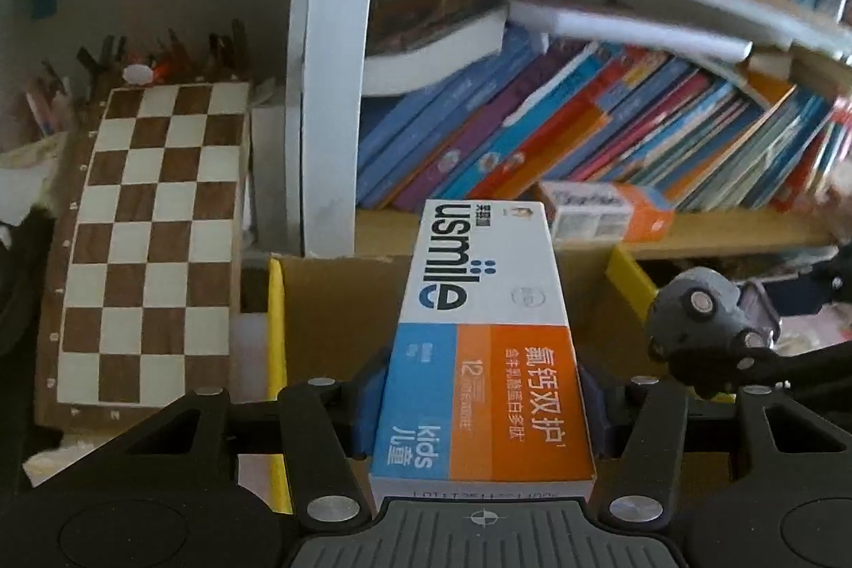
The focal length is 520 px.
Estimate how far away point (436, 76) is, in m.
0.385
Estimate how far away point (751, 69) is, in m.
0.599
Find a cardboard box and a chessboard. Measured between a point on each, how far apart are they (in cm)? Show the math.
Cardboard box: pixel (483, 412), depth: about 11.0 cm
Chessboard: pixel (140, 297), depth: about 27.7 cm
Offset in the image plane: about 22.2 cm
Depth offset = 27.7 - 11.0 = 16.7 cm
Distance = sqrt(offset in the image plane^2 + depth offset^2) = sqrt(22.2^2 + 16.7^2) = 27.8 cm
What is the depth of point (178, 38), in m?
0.452
